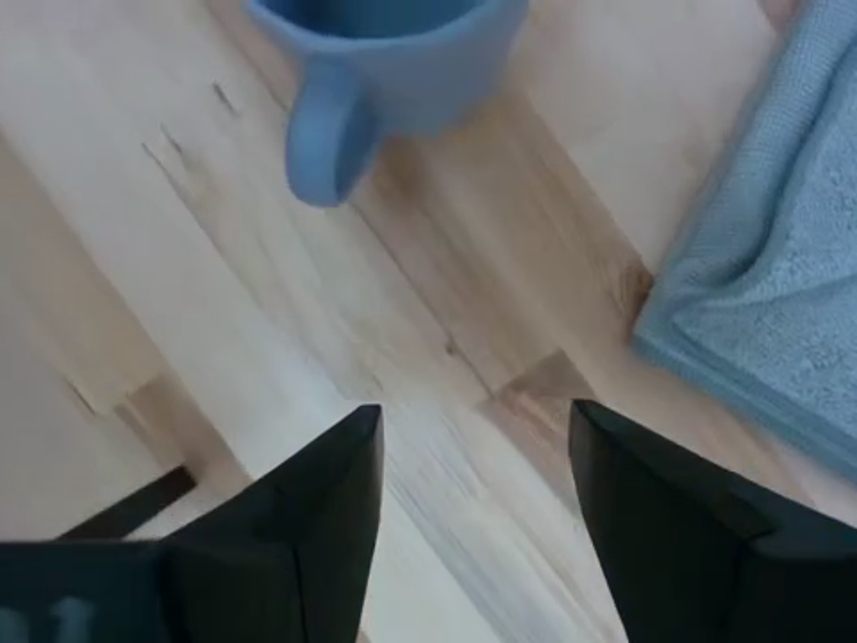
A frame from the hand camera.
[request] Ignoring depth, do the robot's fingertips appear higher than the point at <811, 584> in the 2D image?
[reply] yes
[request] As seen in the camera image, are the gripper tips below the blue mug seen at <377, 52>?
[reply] yes
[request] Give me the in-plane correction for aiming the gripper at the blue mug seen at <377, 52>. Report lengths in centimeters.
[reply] left: 2.0 cm / up: 6.9 cm
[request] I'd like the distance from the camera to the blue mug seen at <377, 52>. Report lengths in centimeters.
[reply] 12.7 cm
